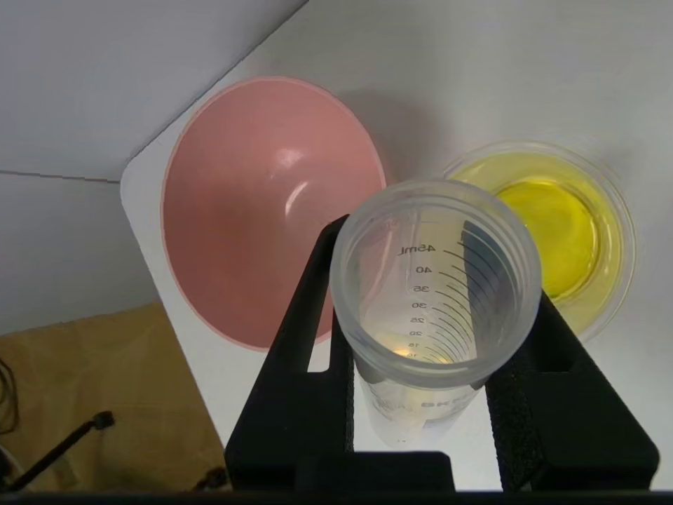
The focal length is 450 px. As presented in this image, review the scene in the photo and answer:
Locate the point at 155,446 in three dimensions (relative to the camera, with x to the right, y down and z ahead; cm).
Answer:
(-58.5, 63.0, 151.5)

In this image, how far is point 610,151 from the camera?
0.235m

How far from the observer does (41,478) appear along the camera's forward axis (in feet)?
5.994

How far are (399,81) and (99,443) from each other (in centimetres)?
179.6

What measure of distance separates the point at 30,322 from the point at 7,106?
49.3 cm

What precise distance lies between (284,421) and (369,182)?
0.218 m

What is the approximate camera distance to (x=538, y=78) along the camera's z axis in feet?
0.820

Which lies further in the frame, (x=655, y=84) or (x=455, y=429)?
(x=455, y=429)

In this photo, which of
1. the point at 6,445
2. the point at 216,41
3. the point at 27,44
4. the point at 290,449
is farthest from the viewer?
the point at 6,445

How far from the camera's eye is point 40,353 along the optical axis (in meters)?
1.778

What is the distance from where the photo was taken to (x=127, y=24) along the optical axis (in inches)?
10.61

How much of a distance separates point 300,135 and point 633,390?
24.4 cm

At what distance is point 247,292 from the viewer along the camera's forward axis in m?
0.297

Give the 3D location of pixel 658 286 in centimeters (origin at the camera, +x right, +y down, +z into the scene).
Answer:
(17.3, 1.8, 22.8)

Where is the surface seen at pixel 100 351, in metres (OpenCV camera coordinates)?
(-0.805, 0.340, 1.614)

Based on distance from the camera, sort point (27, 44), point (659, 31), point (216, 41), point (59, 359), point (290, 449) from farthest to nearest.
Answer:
point (59, 359) > point (216, 41) > point (27, 44) > point (659, 31) > point (290, 449)

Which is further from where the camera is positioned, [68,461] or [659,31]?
[68,461]

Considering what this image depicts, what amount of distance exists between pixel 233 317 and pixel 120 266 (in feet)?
1.372

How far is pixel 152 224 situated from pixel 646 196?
1.192 feet

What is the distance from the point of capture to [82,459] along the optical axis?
5.593 ft

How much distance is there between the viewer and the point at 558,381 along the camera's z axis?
73 millimetres

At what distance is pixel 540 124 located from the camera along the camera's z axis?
0.251 metres

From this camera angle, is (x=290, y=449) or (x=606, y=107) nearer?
(x=290, y=449)
